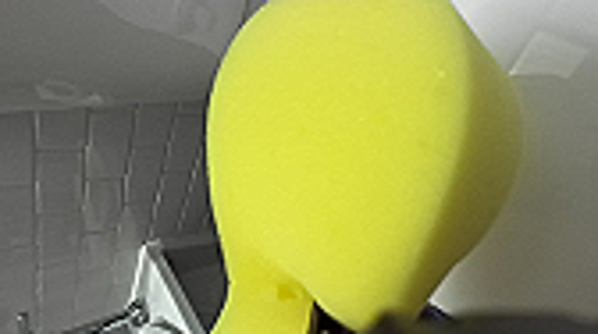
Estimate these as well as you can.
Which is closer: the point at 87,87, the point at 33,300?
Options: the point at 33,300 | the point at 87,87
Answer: the point at 87,87
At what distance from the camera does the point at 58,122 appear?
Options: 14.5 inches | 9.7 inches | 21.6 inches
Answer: 21.6 inches
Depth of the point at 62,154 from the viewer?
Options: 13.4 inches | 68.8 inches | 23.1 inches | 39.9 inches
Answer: 23.1 inches
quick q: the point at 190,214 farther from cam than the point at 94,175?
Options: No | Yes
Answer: Yes
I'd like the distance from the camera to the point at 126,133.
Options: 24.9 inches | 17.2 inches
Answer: 24.9 inches
